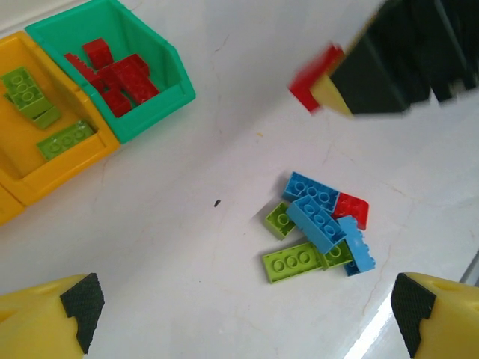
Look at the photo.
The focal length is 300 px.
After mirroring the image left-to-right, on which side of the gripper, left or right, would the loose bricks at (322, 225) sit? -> left
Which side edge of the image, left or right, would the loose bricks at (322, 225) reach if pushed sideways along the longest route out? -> left
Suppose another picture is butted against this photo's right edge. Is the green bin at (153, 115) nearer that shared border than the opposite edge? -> no
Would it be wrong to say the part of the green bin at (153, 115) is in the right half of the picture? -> yes
